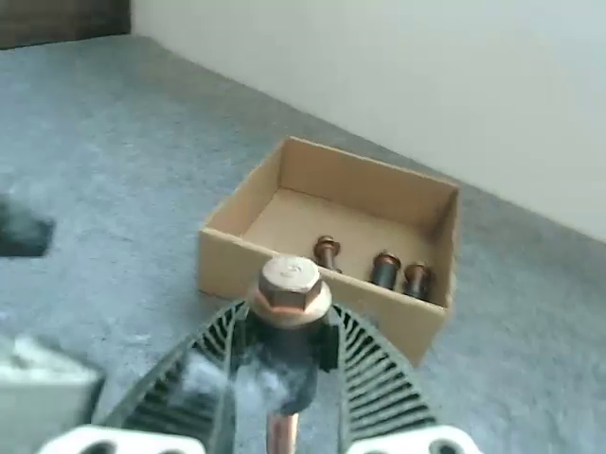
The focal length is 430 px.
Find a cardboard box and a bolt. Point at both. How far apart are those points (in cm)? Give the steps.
Cardboard box: at (310, 191), depth: about 40.0 cm
Bolt: at (418, 273), depth: about 33.1 cm
Gap in the image plane: about 10.9 cm
Depth gap = 40.0 - 33.1 = 6.9 cm
Total distance = sqrt(gap in the image plane^2 + depth gap^2) = sqrt(10.9^2 + 6.9^2) = 12.9 cm
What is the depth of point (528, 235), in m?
0.412
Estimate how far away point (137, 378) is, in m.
0.240
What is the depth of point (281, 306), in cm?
10.7
